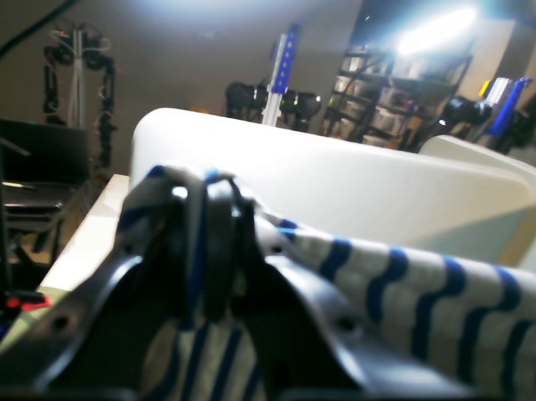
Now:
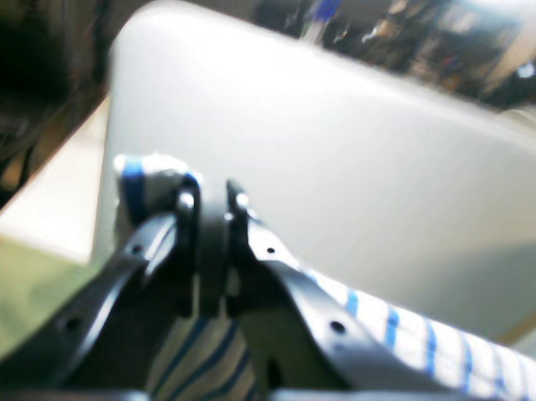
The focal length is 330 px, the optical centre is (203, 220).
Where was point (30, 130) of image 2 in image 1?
[62, 208]
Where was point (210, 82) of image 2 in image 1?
[196, 153]
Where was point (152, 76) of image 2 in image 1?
[159, 154]
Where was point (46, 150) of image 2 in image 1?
[71, 223]
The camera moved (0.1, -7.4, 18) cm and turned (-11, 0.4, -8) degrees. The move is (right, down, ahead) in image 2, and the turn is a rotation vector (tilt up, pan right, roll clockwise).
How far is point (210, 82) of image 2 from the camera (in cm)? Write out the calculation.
In image 1: (196, 153)
Lens distortion: small
Corrected for the turn = (196, 153) rotated by (11, -0.4, 8) degrees = (208, 83)
Parallax in x = 208 - 210 = -2 px, too small to triangulate
Depth ≈ 37.6 cm
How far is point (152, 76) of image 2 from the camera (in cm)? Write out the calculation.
In image 1: (159, 154)
Lens distortion: small
Corrected for the turn = (159, 154) rotated by (11, -0.4, 8) degrees = (169, 79)
Parallax in x = 169 - 152 = 17 px
Pixels from centre = 169 - 203 = -34 px
Depth = (focal length · move right - pixels from centre · move ahead) / parallax = (330 · 0.1 - (-34) · 18) / 17 = (33 - (-612)) / 17 = 645 / 17 = 37.9 cm
